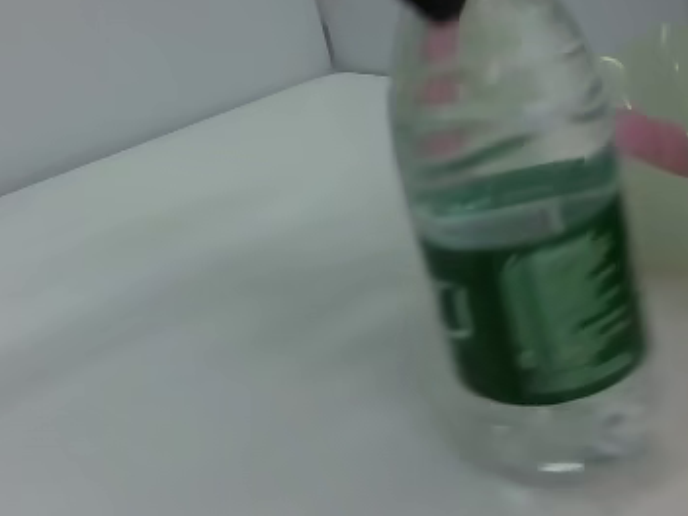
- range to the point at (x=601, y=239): 32.3 cm
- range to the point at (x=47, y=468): 45.2 cm
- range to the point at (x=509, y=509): 35.9 cm
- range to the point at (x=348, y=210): 65.5 cm
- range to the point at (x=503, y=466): 38.1 cm
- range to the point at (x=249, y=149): 83.2 cm
